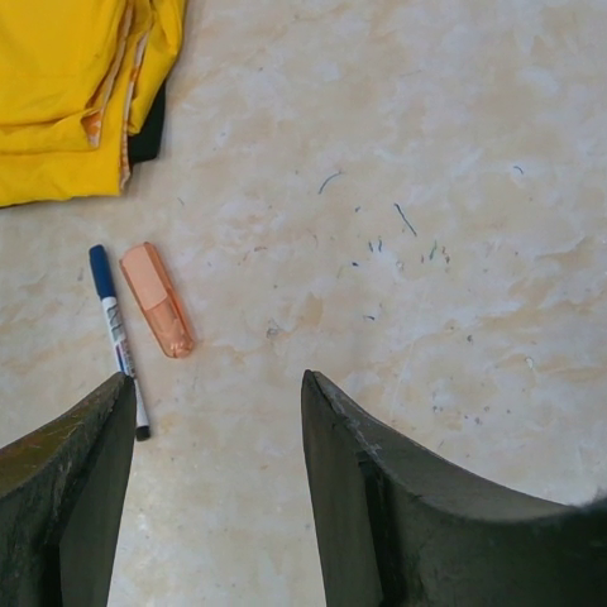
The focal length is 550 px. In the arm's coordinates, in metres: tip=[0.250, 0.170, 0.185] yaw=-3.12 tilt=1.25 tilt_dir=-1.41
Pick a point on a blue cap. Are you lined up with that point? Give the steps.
Blue cap: pixel (100, 264)
Where the gripper would land if lowered straight down: (344, 445)
Offset right in the image ≈ -0.158 m
Offset up in the image ≈ 0.126 m
Image right, in the arm's axes = (cos(yaw), sin(yaw)) = (cos(-3.12), sin(-3.12)) = (-1.000, -0.022)
Image up, in the arm's axes = (-sin(yaw), cos(yaw)) = (0.022, -1.000)
Move = offset right × image right + offset up × image up = -0.158 × (-1.000, -0.022) + 0.126 × (0.022, -1.000) = (0.161, -0.123) m
Goal = tip + move = (0.250, 0.170) + (0.161, -0.123) = (0.411, 0.047) m
Distance to move = √(0.161² + (-0.123)²) = 0.203 m
Lined up (within 0.02 m)? 0.203 ≥ 0.02, so no
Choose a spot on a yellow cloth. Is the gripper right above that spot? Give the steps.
Yellow cloth: pixel (3, 89)
Where the gripper would land if lowered straight down: (344, 445)
Offset right in the image ≈ -0.239 m
Offset up in the image ≈ 0.277 m
Image right, in the arm's axes = (cos(yaw), sin(yaw)) = (cos(-3.12), sin(-3.12)) = (-1.000, -0.022)
Image up, in the arm's axes = (-sin(yaw), cos(yaw)) = (0.022, -1.000)
Move = offset right × image right + offset up × image up = -0.239 × (-1.000, -0.022) + 0.277 × (0.022, -1.000) = (0.245, -0.272) m
Goal = tip + move = (0.250, 0.170) + (0.245, -0.272) = (0.495, -0.102) m
Distance to move = √(0.245² + (-0.272)²) = 0.366 m
Lined up (within 0.02 m)? 0.366 ≥ 0.02, so no
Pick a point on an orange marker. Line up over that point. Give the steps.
Orange marker: pixel (141, 262)
Where the gripper would land if lowered straight down: (344, 445)
Offset right in the image ≈ -0.123 m
Offset up in the image ≈ 0.122 m
Image right, in the arm's axes = (cos(yaw), sin(yaw)) = (cos(-3.12), sin(-3.12)) = (-1.000, -0.022)
Image up, in the arm's axes = (-sin(yaw), cos(yaw)) = (0.022, -1.000)
Move = offset right × image right + offset up × image up = -0.123 × (-1.000, -0.022) + 0.122 × (0.022, -1.000) = (0.126, -0.119) m
Goal = tip + move = (0.250, 0.170) + (0.126, -0.119) = (0.376, 0.051) m
Distance to move = √(0.126² + (-0.119)²) = 0.173 m
Lined up before the move (within 0.02 m)? 0.173 ≥ 0.02, so no
